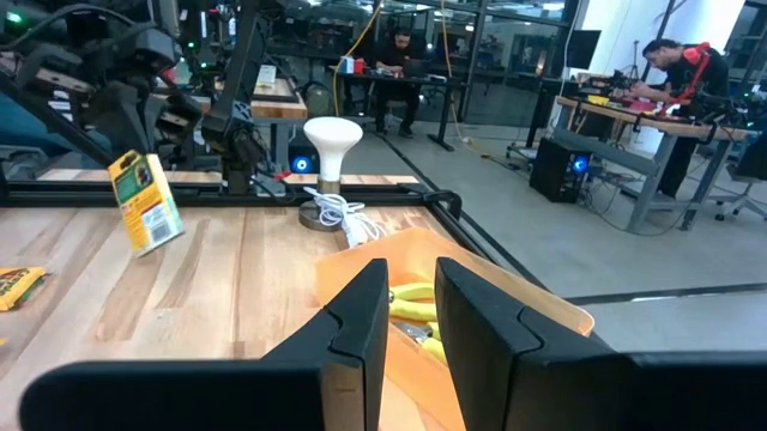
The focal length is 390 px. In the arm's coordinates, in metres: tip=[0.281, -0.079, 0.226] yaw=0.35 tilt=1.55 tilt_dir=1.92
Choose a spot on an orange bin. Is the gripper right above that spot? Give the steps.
Orange bin: at (411, 249)
Where the gripper would land: below the image
Offset right in the image ≈ 0.049 m
Offset up in the image ≈ 0.395 m
Image right, in the arm's axes = (cos(yaw), sin(yaw)) = (cos(0.35), sin(0.35)) = (0.939, 0.343)
Image up, in the arm's axes = (-sin(yaw), cos(yaw)) = (-0.343, 0.939)
Move = offset right × image right + offset up × image up = 0.049 × (0.939, 0.343) + 0.395 × (-0.343, 0.939) = (-0.089, 0.388) m
Target = tip + move = (0.281, -0.079) + (-0.089, 0.388) = (0.192, 0.309) m
Length of the move = √((-0.089)² + 0.388²) = 0.398 m
Lined up (within 0.02 m)? 0.398 ≥ 0.02, so no
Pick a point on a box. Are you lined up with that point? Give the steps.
Box: at (137, 175)
Where the gripper would land: below the image
Offset right in the image ≈ -0.265 m
Offset up in the image ≈ 0.303 m
Image right, in the arm's axes = (cos(yaw), sin(yaw)) = (cos(0.35), sin(0.35)) = (0.939, 0.343)
Image up, in the arm's axes = (-sin(yaw), cos(yaw)) = (-0.343, 0.939)
Move = offset right × image right + offset up × image up = -0.265 × (0.939, 0.343) + 0.303 × (-0.343, 0.939) = (-0.353, 0.194) m
Target = tip + move = (0.281, -0.079) + (-0.353, 0.194) = (-0.072, 0.115) m
Length of the move = √((-0.353)² + 0.194²) = 0.403 m
Lined up (within 0.02 m)? 0.403 ≥ 0.02, so no
